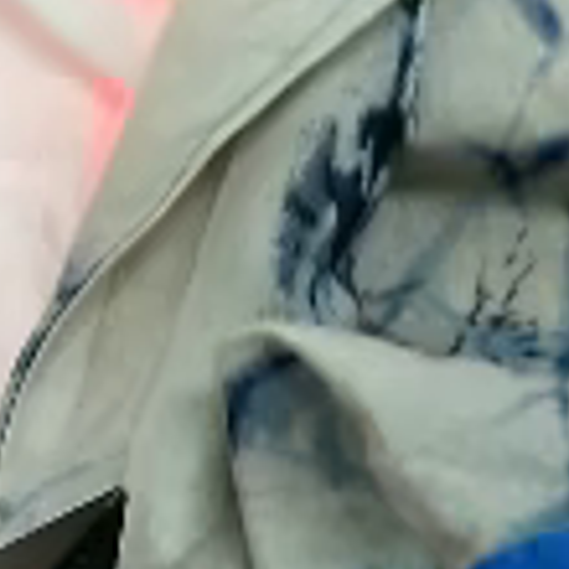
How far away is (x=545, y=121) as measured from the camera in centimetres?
19.8

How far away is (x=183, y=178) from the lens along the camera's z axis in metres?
0.194

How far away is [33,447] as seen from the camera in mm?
212

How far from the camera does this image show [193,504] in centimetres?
20.3

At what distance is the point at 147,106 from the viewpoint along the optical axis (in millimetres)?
203

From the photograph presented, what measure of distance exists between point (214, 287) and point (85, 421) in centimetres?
3.4

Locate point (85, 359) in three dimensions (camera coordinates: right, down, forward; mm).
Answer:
(-34, 13, 212)

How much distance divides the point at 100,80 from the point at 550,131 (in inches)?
3.04

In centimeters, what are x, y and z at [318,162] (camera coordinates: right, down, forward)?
(0.5, -1.9, 19.5)

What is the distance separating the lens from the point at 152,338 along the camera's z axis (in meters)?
0.207

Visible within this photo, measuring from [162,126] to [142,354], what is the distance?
38 millimetres

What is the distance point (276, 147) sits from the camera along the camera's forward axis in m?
0.195

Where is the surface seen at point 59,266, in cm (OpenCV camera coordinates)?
(-3.9, -0.3, 21.9)

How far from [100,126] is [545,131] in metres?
0.076

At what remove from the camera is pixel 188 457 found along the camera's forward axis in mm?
203

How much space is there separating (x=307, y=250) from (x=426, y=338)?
0.034 m

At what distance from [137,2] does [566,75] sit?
2.94 inches

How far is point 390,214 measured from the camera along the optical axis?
21.9 cm
